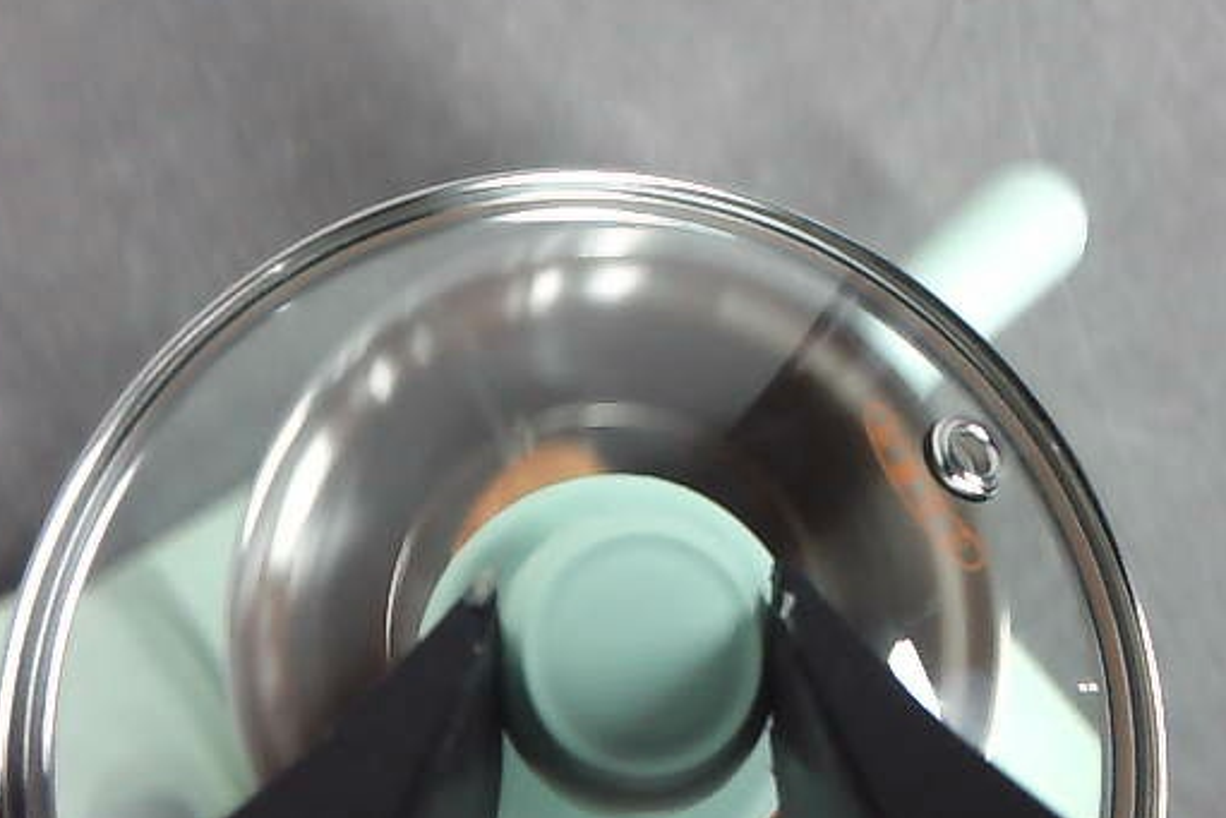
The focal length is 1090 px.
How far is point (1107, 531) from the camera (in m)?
0.164
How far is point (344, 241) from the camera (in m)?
0.168
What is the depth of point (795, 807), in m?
0.106
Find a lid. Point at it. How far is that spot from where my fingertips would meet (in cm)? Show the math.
Where the fingertips would meet: at (643, 613), depth ≈ 12.3 cm
Lid: at (502, 349), depth ≈ 17.8 cm
Forward = object depth - fingertip depth = 17.8 - 12.3 = 5.5 cm
Right of the fingertips ≈ -2.3 cm
Down from the fingertips ≈ -3.0 cm
Distance = √(forward² + right² + down²) = √(5.5² + (-2.3)² + (-3.0)²) = 6.7 cm
